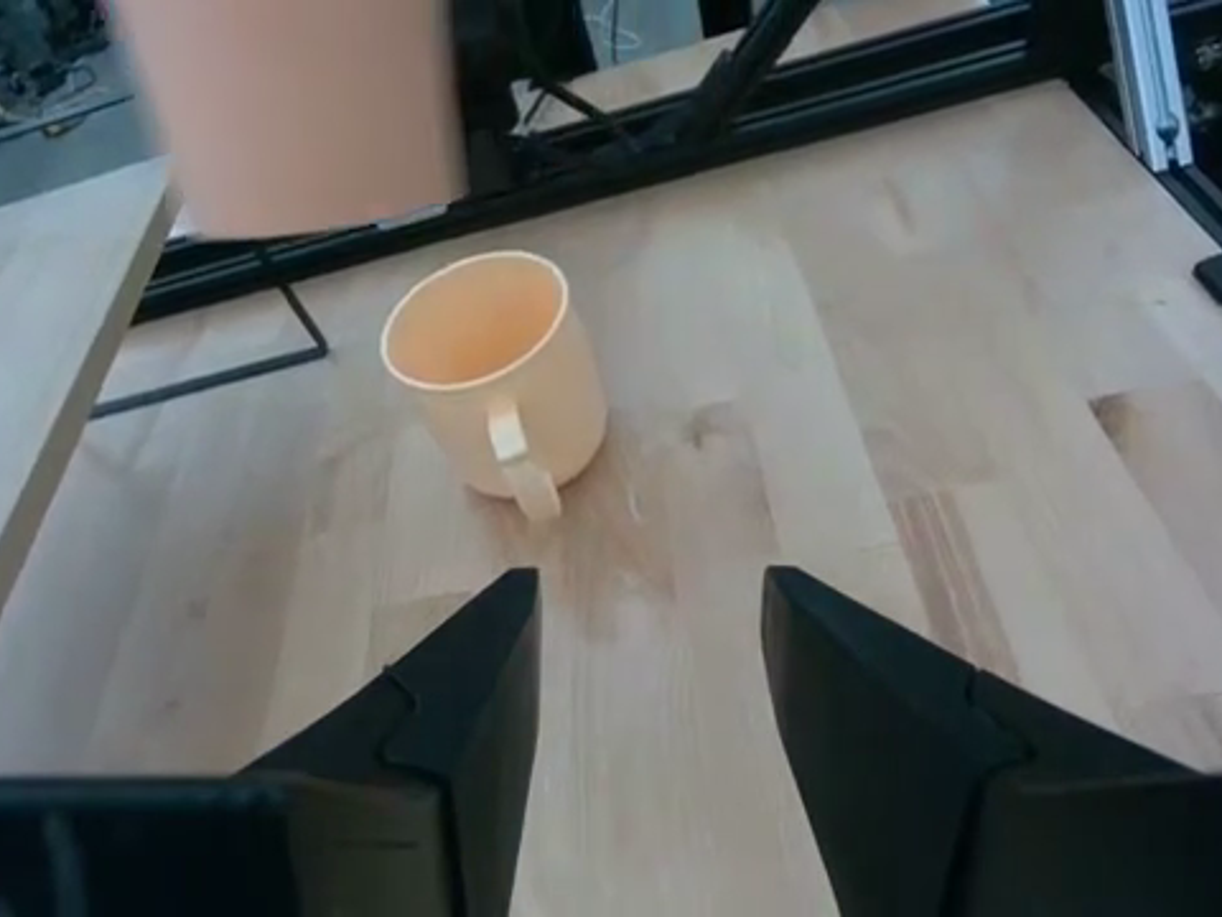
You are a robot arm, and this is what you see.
Q: What gripper opening do I need for the orange mug in cm? Just the number.
A: 8
Q: How long is the orange mug in cm? Just the number.
A: 11
Q: Determine the distance from the orange mug @ 484,342 to the handle @ 530,482. Give it in cm. Just the number.
A: 10
Q: Given the handle and the orange mug, return the one closer to the camera.
A: handle
